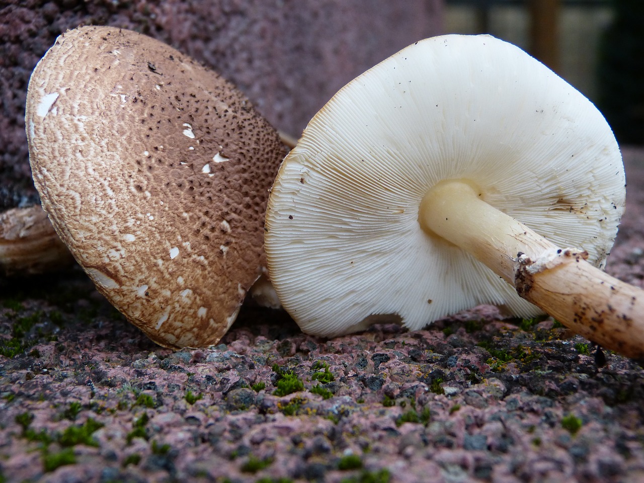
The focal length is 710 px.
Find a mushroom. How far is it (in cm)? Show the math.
Location: (152, 179)
Endpoints: (82, 29), (221, 333)
Apparent size = √((221 − 82)² + (333 − 29)²) = 334 px
Actual size ≈ 7.6 cm
Distance = focal length × actual size / apparent size = 710 × 7.6 / 334 = 16.2 cm
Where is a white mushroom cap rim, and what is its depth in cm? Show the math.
Location: (416, 151)
Endpoints: (269, 264), (594, 107)
Apparent size = √((594 − 269)² + (264 − 107)²) = 361 px
Actual size ≈ 7.9 cm
Distance = focal length × actual size / apparent size = 710 × 7.9 / 361 = 15.5 cm
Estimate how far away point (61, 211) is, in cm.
15.1
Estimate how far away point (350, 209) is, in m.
0.16
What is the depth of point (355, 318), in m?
0.18
